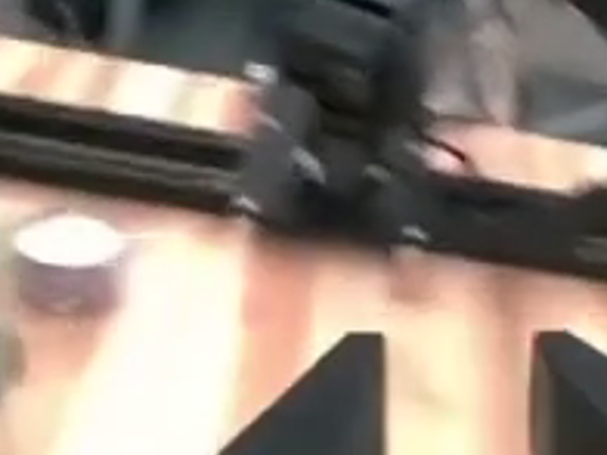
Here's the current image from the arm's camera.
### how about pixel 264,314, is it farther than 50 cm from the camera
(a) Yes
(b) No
a

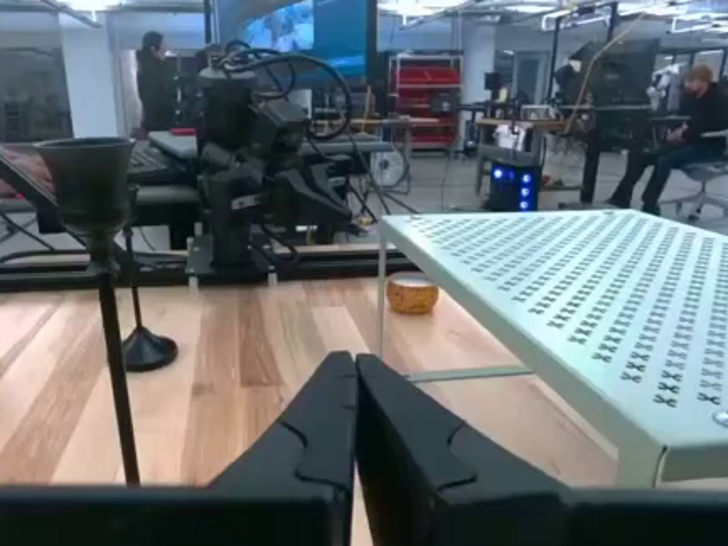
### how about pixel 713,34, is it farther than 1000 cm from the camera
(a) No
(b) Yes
a

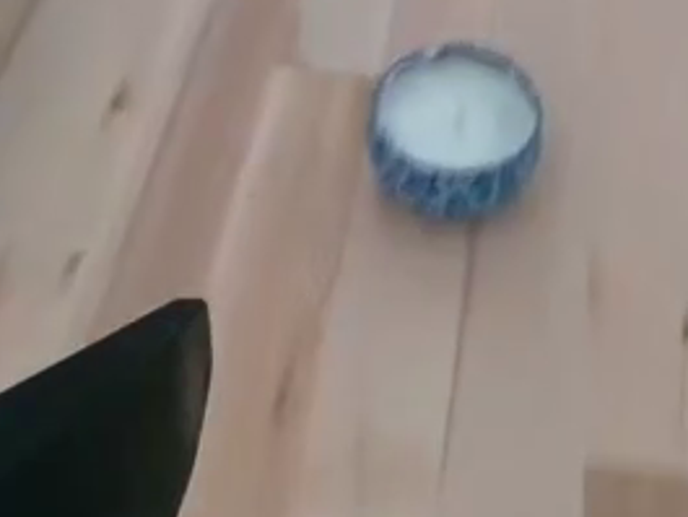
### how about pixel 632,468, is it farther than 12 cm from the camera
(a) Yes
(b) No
a

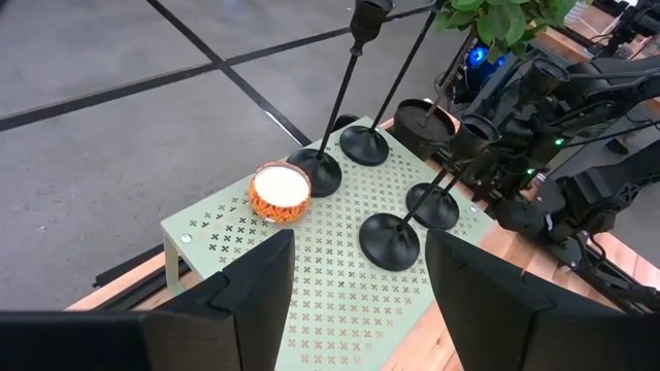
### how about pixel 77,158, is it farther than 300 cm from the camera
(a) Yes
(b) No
b

